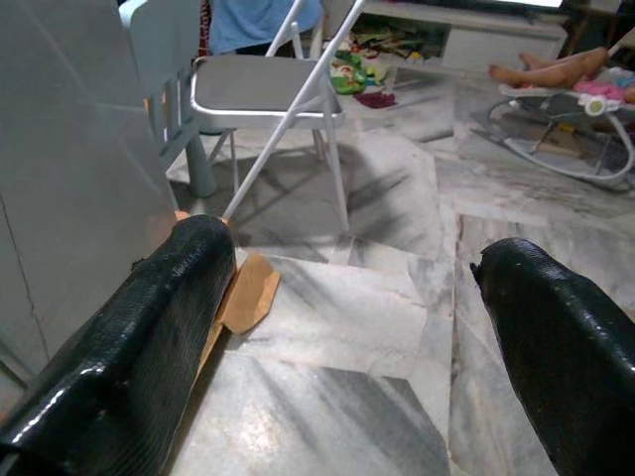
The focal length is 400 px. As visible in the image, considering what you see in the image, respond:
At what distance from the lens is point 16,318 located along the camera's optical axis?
450 millimetres

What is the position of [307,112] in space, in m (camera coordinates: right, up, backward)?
(-0.022, 0.290, -0.953)

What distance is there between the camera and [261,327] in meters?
0.98

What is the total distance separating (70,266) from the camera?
53.1 centimetres

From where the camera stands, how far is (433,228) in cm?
127.5

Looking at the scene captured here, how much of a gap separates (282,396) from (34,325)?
53.1 centimetres

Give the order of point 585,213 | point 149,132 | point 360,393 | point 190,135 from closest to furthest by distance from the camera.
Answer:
point 149,132 < point 360,393 < point 190,135 < point 585,213

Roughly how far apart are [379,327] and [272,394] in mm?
308

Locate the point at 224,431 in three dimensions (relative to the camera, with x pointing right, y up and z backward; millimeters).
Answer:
(-186, -402, -807)

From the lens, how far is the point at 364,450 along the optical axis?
804mm

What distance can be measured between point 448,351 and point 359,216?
504 millimetres

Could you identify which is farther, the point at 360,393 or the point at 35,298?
the point at 360,393

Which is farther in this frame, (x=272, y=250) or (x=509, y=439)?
(x=272, y=250)

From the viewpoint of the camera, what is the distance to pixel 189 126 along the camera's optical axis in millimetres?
1087

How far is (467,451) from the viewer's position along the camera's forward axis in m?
0.82

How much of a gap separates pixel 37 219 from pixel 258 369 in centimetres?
58.0

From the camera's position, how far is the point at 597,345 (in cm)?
6.3

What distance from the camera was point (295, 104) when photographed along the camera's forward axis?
3.005 feet

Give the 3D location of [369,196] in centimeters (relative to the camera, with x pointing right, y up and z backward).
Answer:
(18.1, 12.7, -136.4)

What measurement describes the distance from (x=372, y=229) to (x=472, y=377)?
0.51 meters

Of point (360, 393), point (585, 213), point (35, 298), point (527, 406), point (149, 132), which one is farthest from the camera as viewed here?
point (585, 213)

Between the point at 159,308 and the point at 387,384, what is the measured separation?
3.011ft

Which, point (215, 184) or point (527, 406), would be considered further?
point (215, 184)
